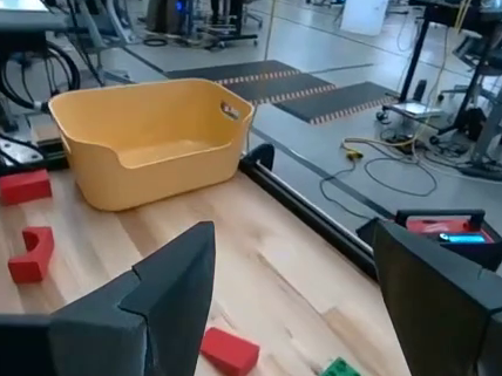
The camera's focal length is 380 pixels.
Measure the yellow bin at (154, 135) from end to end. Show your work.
True size ≈ 25.0 cm
Endpoints: (66, 153), (245, 134)
Size in the image = √((245 - 66)² + (153 - 134)²) = 180 px
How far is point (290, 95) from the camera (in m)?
3.70
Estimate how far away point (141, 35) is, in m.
4.64
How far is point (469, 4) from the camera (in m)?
2.52
